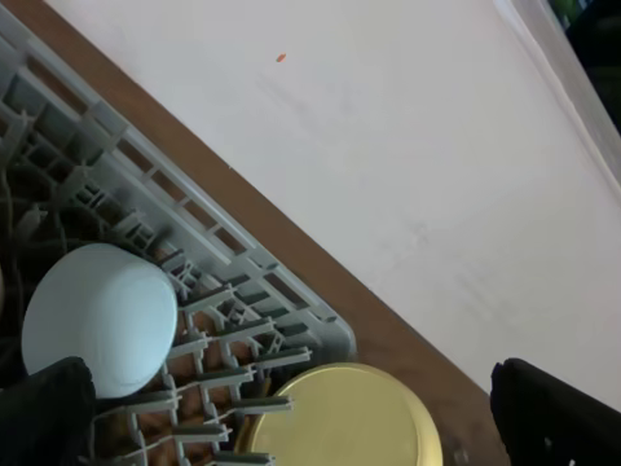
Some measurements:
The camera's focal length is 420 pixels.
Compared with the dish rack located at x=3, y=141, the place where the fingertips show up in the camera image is lower.
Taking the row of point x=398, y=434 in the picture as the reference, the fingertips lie above it.
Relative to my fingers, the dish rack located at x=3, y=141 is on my left.
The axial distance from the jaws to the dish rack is 276 millimetres.
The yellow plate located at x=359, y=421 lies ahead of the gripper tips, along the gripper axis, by 197 millimetres.
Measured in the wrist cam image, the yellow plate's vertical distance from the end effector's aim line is 249 millimetres down.
